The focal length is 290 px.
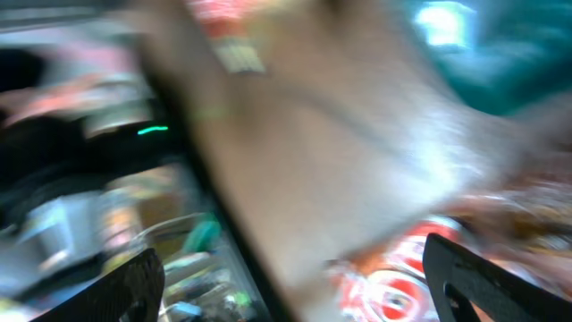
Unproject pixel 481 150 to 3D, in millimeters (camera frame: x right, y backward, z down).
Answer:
(66, -96, -3)

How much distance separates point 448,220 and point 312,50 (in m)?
0.096

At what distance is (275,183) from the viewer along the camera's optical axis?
204 millimetres

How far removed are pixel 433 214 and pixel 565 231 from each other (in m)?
0.039

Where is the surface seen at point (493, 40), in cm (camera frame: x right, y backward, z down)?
(6.2, -8.5, -3.5)

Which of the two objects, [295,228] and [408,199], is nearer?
[408,199]

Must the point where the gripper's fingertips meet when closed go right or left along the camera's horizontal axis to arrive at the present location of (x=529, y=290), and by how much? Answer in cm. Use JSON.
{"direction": "right", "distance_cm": 5.1}

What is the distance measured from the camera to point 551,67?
7.7cm

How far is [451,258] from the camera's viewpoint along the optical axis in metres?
0.075

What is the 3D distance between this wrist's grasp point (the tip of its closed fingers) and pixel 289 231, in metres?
0.116

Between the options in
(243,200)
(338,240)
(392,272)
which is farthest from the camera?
(243,200)

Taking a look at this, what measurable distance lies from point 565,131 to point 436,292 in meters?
0.057

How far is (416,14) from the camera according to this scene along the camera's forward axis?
9.9 cm

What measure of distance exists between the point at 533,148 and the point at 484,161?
0.014 meters

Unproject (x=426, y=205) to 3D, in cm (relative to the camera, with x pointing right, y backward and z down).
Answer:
(5.9, -11.8, 1.9)

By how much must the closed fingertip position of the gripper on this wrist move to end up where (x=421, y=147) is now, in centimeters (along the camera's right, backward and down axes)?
(5.4, -1.7, -4.0)

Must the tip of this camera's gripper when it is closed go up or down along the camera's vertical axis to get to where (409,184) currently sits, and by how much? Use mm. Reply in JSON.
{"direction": "up", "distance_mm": 24}

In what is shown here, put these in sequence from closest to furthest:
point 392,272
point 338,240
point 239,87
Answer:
1. point 392,272
2. point 338,240
3. point 239,87

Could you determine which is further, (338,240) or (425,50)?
(338,240)

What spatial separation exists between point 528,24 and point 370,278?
13.0 centimetres

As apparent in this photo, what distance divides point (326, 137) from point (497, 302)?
103 millimetres

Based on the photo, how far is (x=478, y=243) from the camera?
0.106m

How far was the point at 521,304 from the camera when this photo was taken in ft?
0.183

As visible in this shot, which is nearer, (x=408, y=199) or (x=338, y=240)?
(x=408, y=199)

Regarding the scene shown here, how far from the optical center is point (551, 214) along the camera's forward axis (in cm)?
8.6

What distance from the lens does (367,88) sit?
0.402 feet

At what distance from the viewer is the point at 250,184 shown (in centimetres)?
23.4
